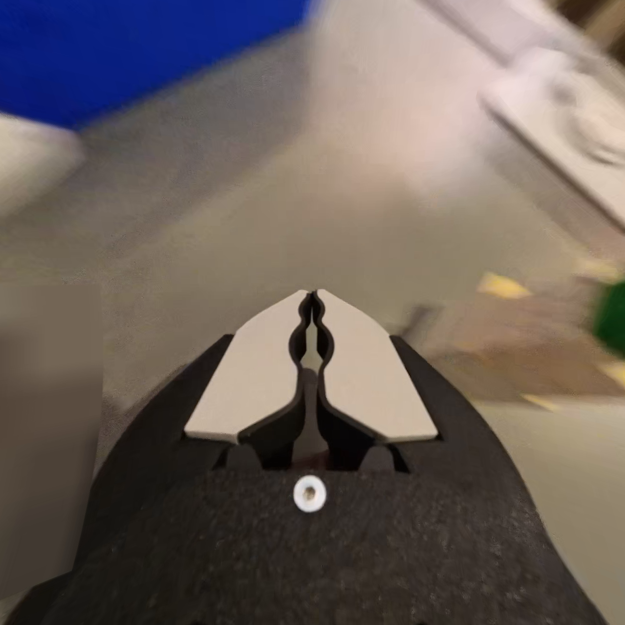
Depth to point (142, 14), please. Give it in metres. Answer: 0.149
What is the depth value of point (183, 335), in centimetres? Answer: 14.9
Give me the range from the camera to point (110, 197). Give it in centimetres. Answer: 16.4
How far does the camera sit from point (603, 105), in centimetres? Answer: 29.4
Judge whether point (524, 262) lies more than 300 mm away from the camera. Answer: No
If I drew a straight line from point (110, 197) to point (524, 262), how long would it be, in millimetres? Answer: 309
